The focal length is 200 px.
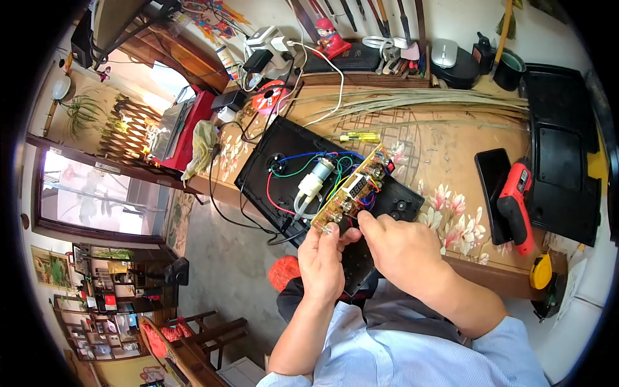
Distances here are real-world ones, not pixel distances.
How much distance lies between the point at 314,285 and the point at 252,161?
1.048 feet

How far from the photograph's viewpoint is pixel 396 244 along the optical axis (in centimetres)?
20.8

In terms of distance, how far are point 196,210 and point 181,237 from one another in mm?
476

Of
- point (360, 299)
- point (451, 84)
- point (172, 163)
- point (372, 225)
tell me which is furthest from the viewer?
point (172, 163)

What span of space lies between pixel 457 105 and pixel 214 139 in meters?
0.660

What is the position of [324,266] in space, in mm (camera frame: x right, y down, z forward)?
(4, 87, 238)

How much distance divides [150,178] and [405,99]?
207.4 centimetres

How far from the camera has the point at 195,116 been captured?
0.555 meters

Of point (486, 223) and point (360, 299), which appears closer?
point (486, 223)

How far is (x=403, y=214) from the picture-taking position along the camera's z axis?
0.292m

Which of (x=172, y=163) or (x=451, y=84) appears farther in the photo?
(x=172, y=163)

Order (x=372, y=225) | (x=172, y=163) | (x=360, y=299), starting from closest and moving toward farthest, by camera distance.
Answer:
(x=372, y=225) → (x=360, y=299) → (x=172, y=163)

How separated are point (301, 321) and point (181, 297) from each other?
7.982 ft

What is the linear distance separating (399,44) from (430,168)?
30.2cm

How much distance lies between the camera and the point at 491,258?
0.782ft

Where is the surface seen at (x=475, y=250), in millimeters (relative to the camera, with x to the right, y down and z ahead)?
(266, 91, 256)

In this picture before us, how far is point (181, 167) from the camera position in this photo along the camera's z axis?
612 millimetres

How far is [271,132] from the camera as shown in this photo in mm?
435

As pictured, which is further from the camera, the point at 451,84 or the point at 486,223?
the point at 451,84

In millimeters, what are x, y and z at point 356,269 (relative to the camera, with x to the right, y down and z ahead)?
(59, 119, 312)

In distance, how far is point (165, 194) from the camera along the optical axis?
1.843 meters

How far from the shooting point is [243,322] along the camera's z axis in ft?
4.100

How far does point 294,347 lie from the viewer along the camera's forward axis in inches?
10.18
